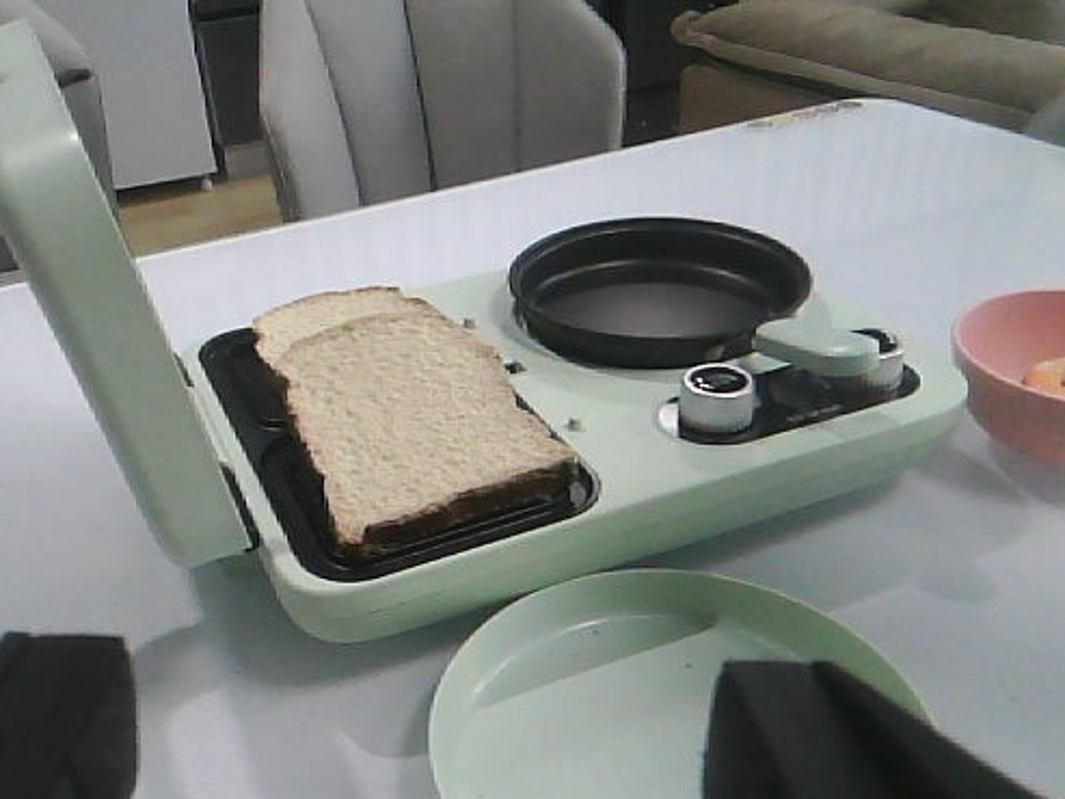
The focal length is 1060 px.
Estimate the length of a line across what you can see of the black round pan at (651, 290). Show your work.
True span ≈ 15.7 cm
Edge pixels: (513, 293), (806, 293)
Span in the image = 806 - 513 = 293 px
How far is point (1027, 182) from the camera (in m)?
0.877
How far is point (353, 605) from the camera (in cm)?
41.7
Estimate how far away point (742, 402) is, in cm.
47.8
